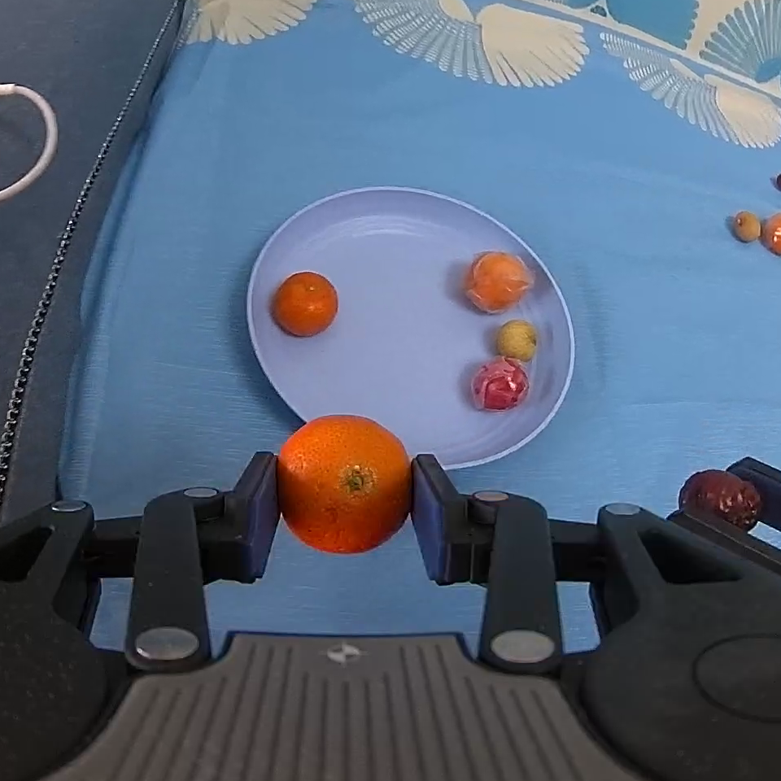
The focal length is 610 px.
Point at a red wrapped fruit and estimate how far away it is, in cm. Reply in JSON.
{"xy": [500, 385], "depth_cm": 33.6}
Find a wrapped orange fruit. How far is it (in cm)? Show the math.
Location: (498, 283)
Opposite edges: (474, 304), (518, 257)
Size in the image = sqrt((518 - 474)**2 + (304 - 257)**2) = 64 px
True size ~ 4.1 cm
Depth = focal length * true size / size in the image = 610 * 4.1 / 64 = 39.1 cm
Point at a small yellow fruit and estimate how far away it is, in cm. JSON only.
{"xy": [517, 340], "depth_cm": 35.6}
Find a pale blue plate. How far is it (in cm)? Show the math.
Location: (390, 242)
Opposite edges: (254, 265), (571, 375)
Size in the image = sqrt((571 - 254)**2 + (375 - 265)**2) = 336 px
True size ~ 20.3 cm
Depth = focal length * true size / size in the image = 610 * 20.3 / 336 = 36.9 cm
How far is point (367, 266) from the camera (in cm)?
39.1
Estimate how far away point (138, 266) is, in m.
0.366
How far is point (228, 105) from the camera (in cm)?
47.4
